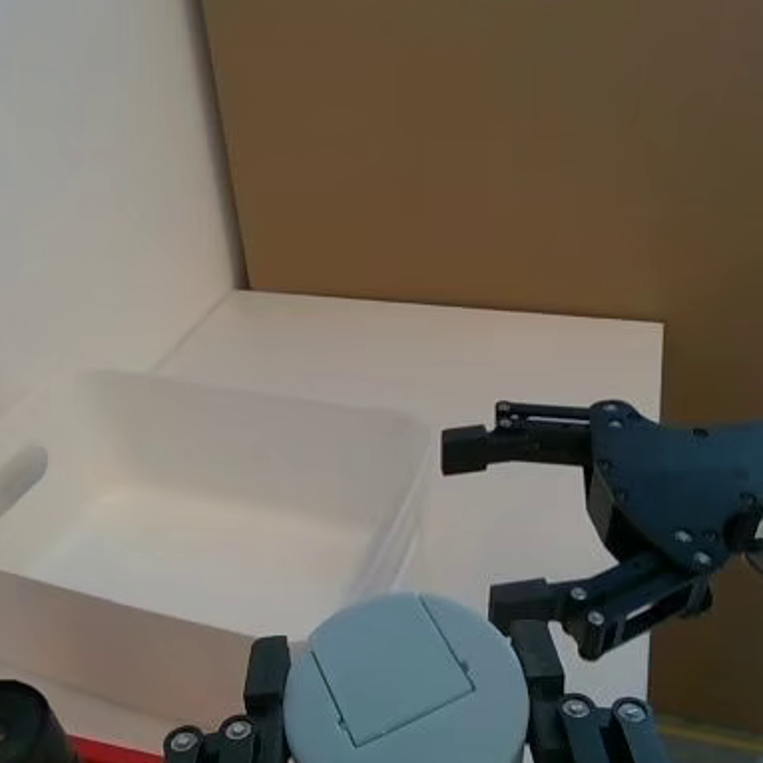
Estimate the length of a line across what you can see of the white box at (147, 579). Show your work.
Real size ~ 22.3 cm
Opposite edges: (129, 704), (178, 381)
Apparent size = sqrt((178 - 129)**2 + (704 - 381)**2) = 327 px
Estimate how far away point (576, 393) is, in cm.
71.7
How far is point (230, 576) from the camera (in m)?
0.558
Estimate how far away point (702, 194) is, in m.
0.724
